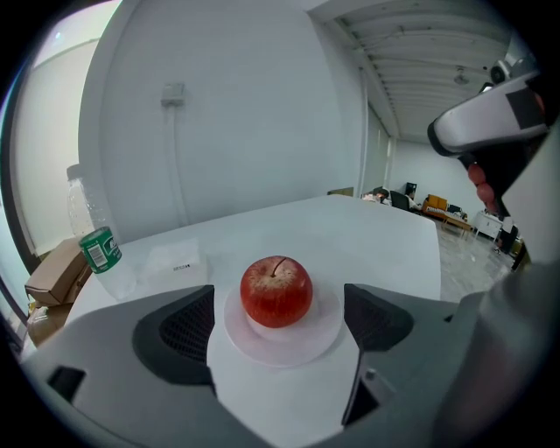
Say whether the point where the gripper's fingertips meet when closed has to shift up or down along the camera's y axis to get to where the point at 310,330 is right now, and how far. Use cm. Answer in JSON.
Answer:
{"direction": "down", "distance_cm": 6.9}

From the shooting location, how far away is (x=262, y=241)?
324 millimetres

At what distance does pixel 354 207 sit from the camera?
22.63 inches

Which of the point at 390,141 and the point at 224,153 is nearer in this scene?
the point at 224,153

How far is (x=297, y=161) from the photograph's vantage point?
0.76 metres

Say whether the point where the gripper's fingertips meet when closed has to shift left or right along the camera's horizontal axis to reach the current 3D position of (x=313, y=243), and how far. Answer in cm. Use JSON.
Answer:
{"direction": "right", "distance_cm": 7.0}

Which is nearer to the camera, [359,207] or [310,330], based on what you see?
[310,330]

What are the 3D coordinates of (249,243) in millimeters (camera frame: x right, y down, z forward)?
(-78, 53, 318)

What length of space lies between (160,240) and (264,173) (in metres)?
0.53

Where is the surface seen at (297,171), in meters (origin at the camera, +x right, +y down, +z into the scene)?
(0.103, -0.315, 0.788)

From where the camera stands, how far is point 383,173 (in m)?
3.45

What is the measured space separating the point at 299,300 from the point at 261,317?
0.126 feet

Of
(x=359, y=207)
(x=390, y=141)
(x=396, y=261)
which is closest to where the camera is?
(x=396, y=261)

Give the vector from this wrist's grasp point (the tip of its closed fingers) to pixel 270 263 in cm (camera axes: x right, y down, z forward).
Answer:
(-1.9, -0.9, 2.6)

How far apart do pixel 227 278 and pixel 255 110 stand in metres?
0.68

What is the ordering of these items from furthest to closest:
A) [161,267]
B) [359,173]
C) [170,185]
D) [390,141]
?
[390,141] > [359,173] > [170,185] > [161,267]

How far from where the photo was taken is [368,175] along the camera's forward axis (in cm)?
227.4

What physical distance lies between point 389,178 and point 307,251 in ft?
17.30

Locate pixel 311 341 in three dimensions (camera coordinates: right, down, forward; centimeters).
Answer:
(3.2, 12.7, 11.0)

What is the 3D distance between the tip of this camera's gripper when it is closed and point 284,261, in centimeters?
2.9

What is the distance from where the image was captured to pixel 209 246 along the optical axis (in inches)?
11.93

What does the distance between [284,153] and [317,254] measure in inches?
24.09

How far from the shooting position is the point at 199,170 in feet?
1.47

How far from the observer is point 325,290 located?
0.17 meters

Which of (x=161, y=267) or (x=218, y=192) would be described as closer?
(x=161, y=267)

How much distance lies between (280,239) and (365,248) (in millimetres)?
210

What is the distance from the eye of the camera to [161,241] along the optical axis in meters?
0.32
